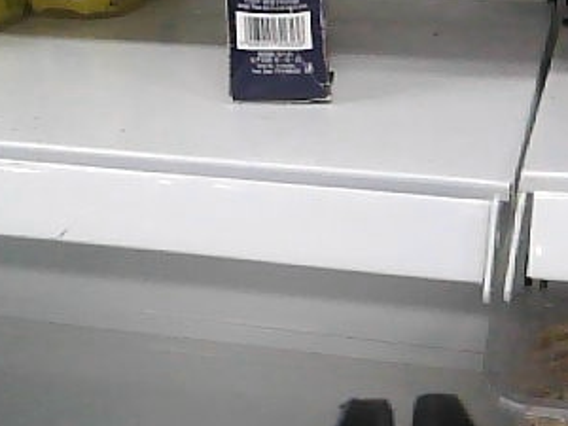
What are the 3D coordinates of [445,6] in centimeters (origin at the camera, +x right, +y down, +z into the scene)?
(10.5, -13.4, 60.3)

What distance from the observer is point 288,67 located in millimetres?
396

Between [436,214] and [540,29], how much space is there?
0.263 m

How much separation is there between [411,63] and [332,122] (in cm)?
10.6

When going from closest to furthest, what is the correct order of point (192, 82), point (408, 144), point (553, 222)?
point (553, 222) → point (408, 144) → point (192, 82)

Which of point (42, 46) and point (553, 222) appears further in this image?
point (42, 46)

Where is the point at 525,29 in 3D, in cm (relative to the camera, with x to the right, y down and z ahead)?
(14.0, -10.7, 53.4)

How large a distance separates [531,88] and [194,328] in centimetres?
46.0

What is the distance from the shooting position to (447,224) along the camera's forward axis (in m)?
0.312

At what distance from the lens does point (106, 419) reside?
723 mm

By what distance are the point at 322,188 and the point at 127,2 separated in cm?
31.4

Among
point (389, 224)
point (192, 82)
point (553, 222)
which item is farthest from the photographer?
point (192, 82)

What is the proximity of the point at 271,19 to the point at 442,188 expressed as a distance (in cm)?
11.5

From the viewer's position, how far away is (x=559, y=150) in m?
0.320

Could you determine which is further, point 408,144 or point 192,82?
point 192,82

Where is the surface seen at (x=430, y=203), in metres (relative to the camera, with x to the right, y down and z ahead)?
(0.050, -0.003, 0.314)

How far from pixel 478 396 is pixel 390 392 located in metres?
0.068

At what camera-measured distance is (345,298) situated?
74.9 centimetres

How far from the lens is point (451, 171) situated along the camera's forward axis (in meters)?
0.324

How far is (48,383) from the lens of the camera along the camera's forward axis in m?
0.773

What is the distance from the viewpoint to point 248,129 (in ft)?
1.238

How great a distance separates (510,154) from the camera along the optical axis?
0.339 m

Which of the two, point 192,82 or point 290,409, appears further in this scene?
point 290,409
